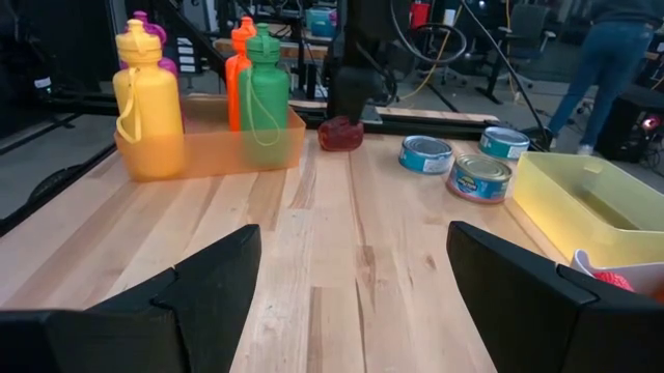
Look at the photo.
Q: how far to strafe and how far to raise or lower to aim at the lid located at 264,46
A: 101 mm left / 71 mm up.
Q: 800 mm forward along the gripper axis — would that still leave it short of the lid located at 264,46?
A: No.
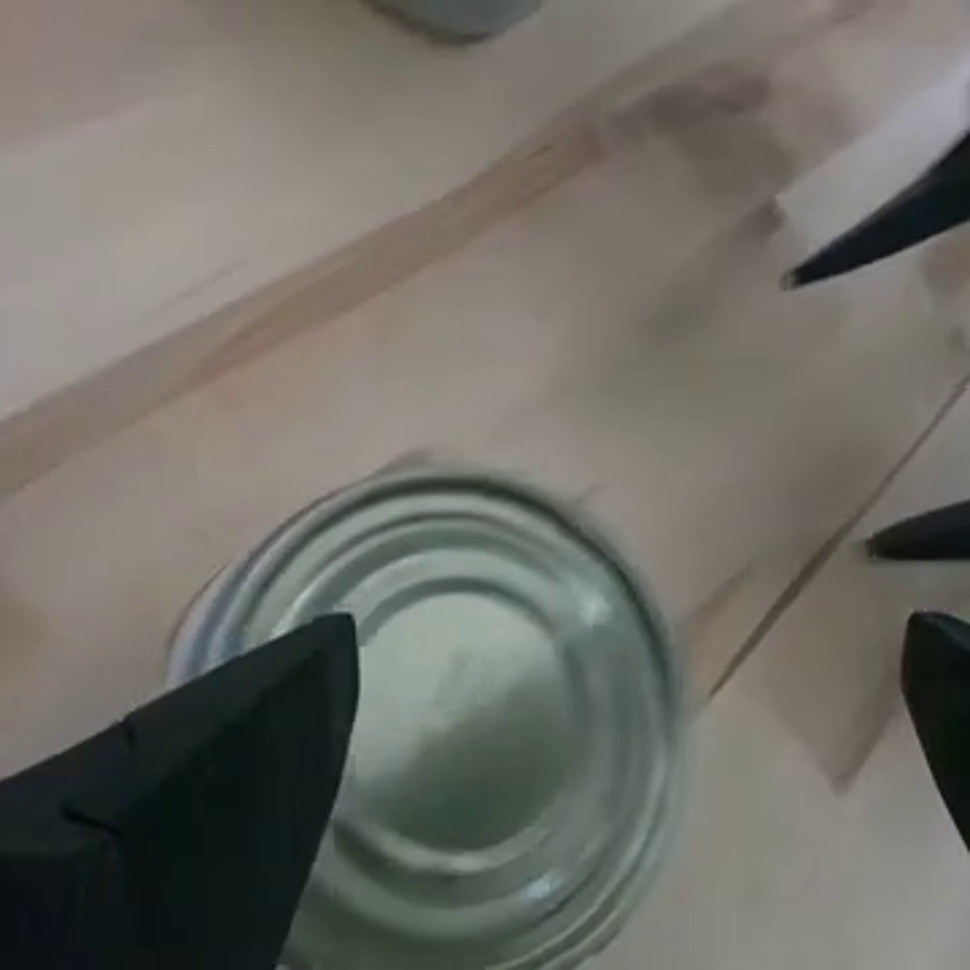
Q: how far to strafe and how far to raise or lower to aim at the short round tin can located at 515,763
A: 16 mm left / 29 mm down.
